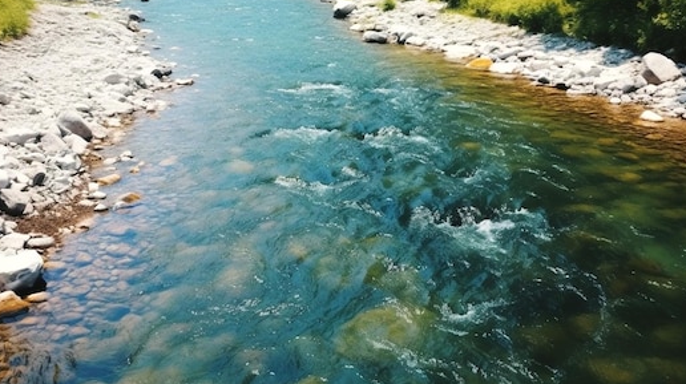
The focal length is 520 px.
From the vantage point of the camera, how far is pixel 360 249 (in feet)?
32.2

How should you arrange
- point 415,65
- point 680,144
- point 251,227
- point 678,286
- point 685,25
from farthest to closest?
point 415,65 → point 685,25 → point 680,144 → point 251,227 → point 678,286

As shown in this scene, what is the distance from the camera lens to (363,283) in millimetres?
8845

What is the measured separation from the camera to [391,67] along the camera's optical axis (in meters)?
22.7

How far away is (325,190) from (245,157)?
288 cm

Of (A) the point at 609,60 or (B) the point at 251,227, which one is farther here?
(A) the point at 609,60

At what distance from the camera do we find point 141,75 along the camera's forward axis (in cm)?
1963

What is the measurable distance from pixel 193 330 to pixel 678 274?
816 cm

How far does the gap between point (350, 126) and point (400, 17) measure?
18753 mm

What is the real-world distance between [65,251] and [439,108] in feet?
39.7

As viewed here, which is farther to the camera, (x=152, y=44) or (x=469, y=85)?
(x=152, y=44)

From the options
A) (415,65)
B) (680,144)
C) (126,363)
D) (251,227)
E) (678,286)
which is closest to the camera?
(126,363)

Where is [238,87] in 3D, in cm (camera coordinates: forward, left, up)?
(1965, 399, 401)

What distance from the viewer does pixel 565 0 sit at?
2503 cm

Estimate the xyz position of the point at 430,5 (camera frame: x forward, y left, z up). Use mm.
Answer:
(32777, -5496, 11767)

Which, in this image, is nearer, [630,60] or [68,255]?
[68,255]

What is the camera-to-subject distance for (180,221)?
1067cm

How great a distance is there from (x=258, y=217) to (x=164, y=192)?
103 inches

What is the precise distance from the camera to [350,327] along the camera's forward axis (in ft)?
25.7

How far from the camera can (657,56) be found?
17.9 m

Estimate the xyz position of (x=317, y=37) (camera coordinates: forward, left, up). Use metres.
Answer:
(27.94, 1.41, 8.35)

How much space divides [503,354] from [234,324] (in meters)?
3.97

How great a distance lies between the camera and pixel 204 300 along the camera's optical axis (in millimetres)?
8406
